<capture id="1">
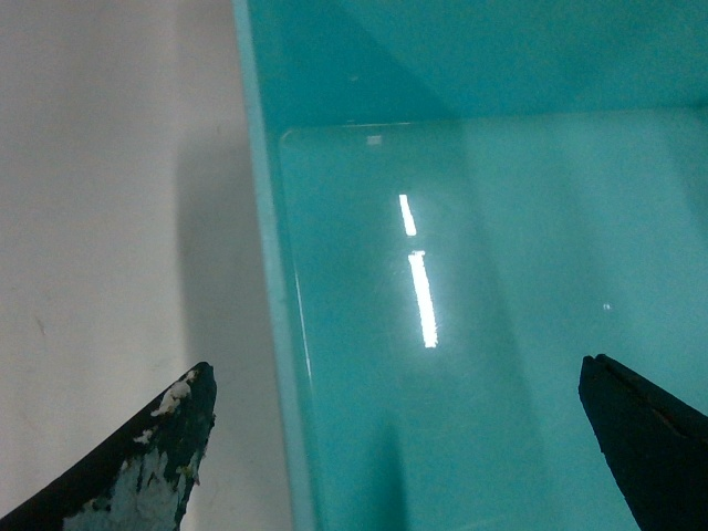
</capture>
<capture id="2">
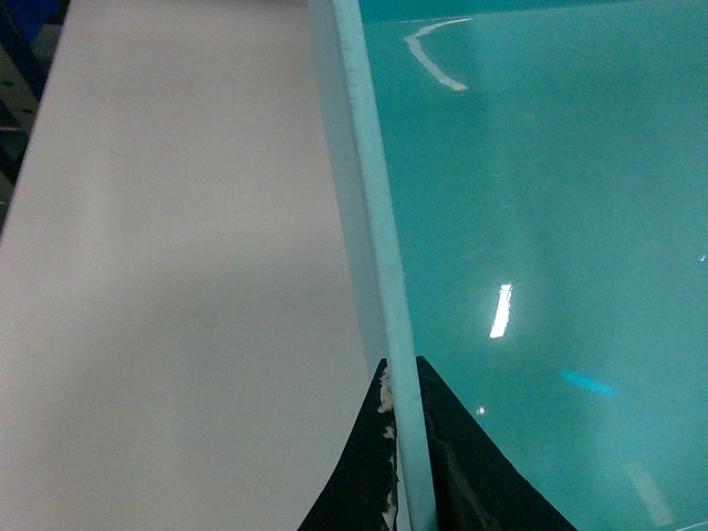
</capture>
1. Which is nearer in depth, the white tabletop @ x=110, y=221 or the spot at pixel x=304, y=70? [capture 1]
Going with the spot at pixel x=304, y=70.
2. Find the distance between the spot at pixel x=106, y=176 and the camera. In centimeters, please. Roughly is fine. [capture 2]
31 centimetres.
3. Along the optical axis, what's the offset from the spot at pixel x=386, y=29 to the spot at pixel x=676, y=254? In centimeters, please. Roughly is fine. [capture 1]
7 centimetres more distance.
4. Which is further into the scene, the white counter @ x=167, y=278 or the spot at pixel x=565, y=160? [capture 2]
The farther one is the white counter @ x=167, y=278.
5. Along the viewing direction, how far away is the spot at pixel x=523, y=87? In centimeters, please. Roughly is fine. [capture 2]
Depth: 19 centimetres.
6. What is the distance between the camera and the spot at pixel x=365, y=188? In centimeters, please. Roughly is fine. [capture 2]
7 centimetres from the camera.
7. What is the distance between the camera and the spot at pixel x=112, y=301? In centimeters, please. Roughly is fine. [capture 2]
The camera is 28 centimetres from the spot at pixel x=112, y=301.
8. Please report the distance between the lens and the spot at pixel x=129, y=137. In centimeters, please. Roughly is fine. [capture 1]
Approximately 21 centimetres.
